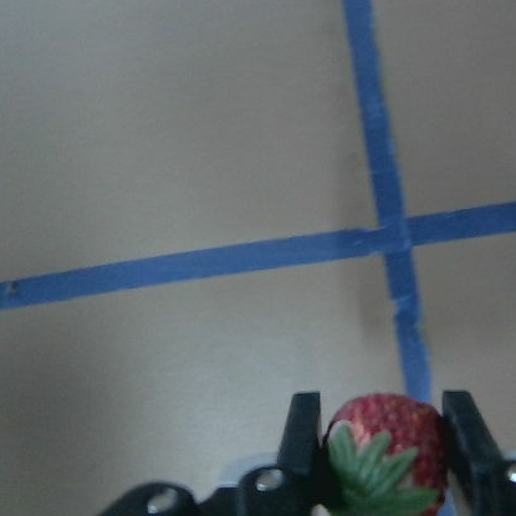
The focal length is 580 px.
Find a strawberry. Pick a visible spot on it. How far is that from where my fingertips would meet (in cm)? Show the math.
Where the fingertips would meet: pixel (380, 427), depth ≈ 16.0 cm
Strawberry: pixel (386, 438), depth ≈ 12.8 cm
Forward = object depth - fingertip depth = 12.8 - 16.0 = -3.2 cm
Right of the fingertips ≈ -0.1 cm
Down from the fingertips ≈ -0.9 cm
Total distance = √(forward² + right² + down²) = √((-3.2)² + (-0.1)² + (-0.9)²) = 3.3 cm
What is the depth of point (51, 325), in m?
0.206
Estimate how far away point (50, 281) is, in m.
0.206
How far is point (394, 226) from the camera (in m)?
0.194
